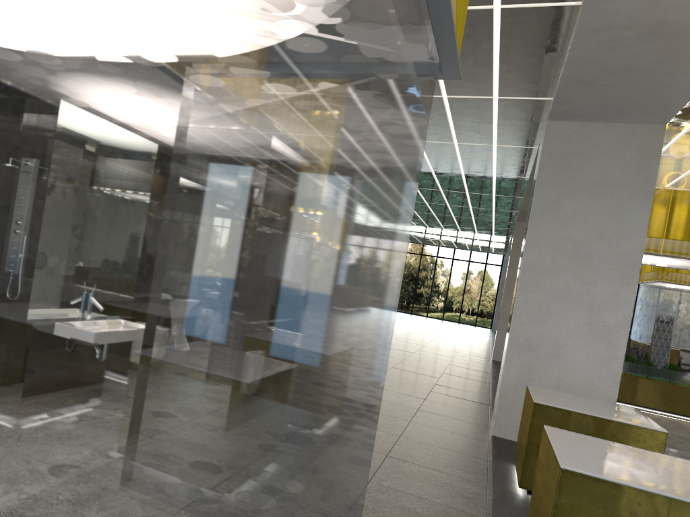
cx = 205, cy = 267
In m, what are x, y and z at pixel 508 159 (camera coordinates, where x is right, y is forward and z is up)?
(7.83, 14.83, 2.77)

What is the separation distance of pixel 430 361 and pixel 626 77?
1246 centimetres

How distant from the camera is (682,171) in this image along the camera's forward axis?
13298 millimetres

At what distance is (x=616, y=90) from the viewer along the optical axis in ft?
25.8

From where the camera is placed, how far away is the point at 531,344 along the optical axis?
952 cm

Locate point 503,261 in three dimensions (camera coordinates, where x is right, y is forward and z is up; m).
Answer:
(23.09, 44.59, 0.44)

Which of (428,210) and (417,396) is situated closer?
(417,396)

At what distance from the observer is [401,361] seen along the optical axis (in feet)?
56.8

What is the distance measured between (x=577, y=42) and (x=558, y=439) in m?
4.60

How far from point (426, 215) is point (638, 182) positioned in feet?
65.8

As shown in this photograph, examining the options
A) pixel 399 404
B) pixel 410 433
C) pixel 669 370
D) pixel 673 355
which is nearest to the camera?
pixel 410 433

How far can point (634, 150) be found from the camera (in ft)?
29.6

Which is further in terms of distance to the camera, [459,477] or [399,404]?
[399,404]

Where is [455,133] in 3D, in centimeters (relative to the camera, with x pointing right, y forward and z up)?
(577, 1321, 307)

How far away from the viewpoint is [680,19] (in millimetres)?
5810

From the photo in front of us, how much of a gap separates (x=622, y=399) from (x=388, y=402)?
9211mm

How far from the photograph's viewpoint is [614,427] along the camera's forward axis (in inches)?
254

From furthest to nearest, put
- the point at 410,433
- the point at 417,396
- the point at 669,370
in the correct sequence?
1. the point at 669,370
2. the point at 417,396
3. the point at 410,433

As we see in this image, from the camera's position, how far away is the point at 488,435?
962 cm

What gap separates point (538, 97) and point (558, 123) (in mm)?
906

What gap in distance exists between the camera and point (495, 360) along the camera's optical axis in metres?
22.0

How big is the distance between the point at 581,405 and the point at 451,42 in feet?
18.0

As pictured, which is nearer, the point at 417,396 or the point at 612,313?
the point at 612,313
